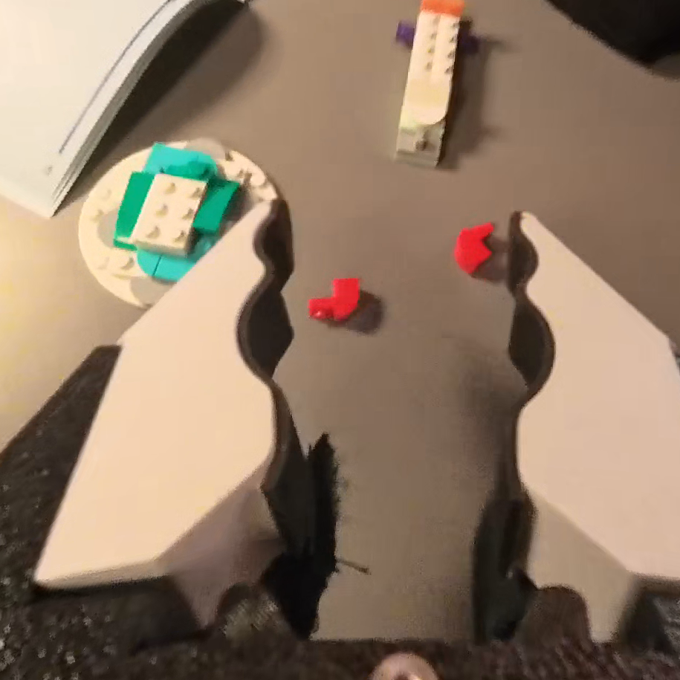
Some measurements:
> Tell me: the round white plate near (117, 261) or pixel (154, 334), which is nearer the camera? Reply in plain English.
Between the round white plate near (117, 261) and pixel (154, 334), the one closer to the camera is pixel (154, 334).
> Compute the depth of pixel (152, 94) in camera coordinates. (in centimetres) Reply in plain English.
The z-distance from the camera to pixel (152, 94) is 22.3 centimetres.
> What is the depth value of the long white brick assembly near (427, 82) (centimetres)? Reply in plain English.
The distance from the camera to the long white brick assembly near (427, 82) is 21.1 centimetres.
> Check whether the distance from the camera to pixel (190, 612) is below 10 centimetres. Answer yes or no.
Yes.
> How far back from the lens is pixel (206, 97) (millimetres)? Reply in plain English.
Pixel (206, 97) sits 223 millimetres from the camera.
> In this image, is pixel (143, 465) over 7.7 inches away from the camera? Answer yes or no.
No.
